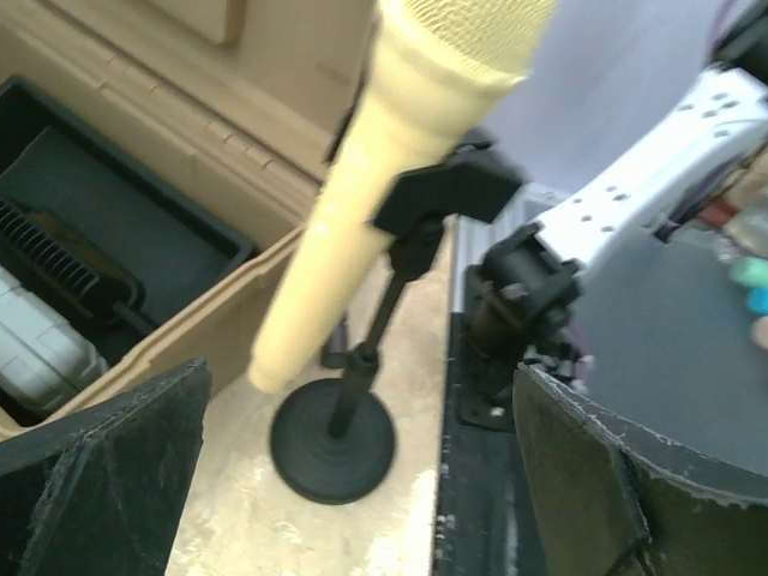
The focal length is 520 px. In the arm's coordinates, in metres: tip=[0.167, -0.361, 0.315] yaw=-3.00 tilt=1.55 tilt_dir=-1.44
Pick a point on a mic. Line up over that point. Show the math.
Mic: pixel (454, 45)
Spot straight below the gripper: below the image
Gap right in the image ~ 0.013 m
Gap up in the image ~ 0.069 m
Image right, in the arm's axes = (cos(yaw), sin(yaw)) = (cos(-3.00), sin(-3.00)) = (-0.990, -0.141)
Image up, in the arm's axes = (-sin(yaw), cos(yaw)) = (0.141, -0.990)
Move = gap right * image right + gap up * image up = 0.013 * (-0.990, -0.141) + 0.069 * (0.141, -0.990) = (-0.003, -0.070) m
New position = tip + move = (0.167, -0.361) + (-0.003, -0.070) = (0.164, -0.431) m
Distance to move = sqrt((-0.003)**2 + (-0.070)**2) = 0.070 m
Lined up before moving (within 0.02 m)? 0.070 >= 0.02, so no
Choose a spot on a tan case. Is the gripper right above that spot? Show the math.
Tan case: pixel (210, 81)
Spot straight below the gripper: below the image
Gap right in the image ~ -0.114 m
Gap up in the image ~ 0.306 m
Image right, in the arm's axes = (cos(yaw), sin(yaw)) = (cos(-3.00), sin(-3.00)) = (-0.990, -0.141)
Image up, in the arm's axes = (-sin(yaw), cos(yaw)) = (0.141, -0.990)
Move = gap right * image right + gap up * image up = -0.114 * (-0.990, -0.141) + 0.306 * (0.141, -0.990) = (0.156, -0.287) m
New position = tip + move = (0.167, -0.361) + (0.156, -0.287) = (0.323, -0.648) m
Distance to move = sqrt(0.156**2 + (-0.287)**2) = 0.327 m
Lined up (within 0.02 m)? 0.327 >= 0.02, so no
